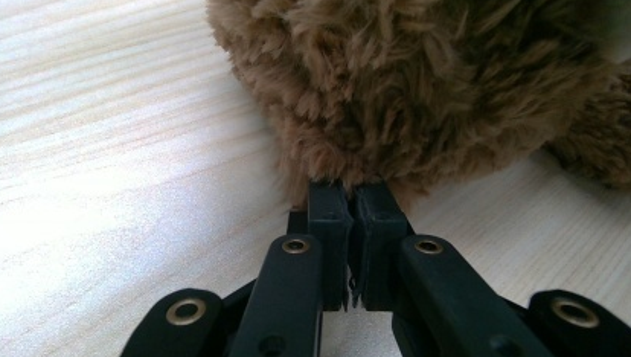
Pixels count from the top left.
1. Estimate depth: point [253, 73]. No need to be exact. Reply in plain English.
Roughly 93 mm.
2. Measure how far point [57, 167] and point [273, 249] are from each other. No need to be exact. Reply in plain English.
About 86 mm apart.
3. What depth would a depth sensor at the camera report for point [75, 23]? No need to be exact. Reply in plain English.
The depth is 140 mm.
4. I want the one farther from the camera, point [250, 159] or point [273, 249]. Reply in plain English.
I'd go with point [250, 159].
5. What's the distance to point [494, 177] from the camera position? No need to be exact. Reply in plain English.
Maybe 144 mm.
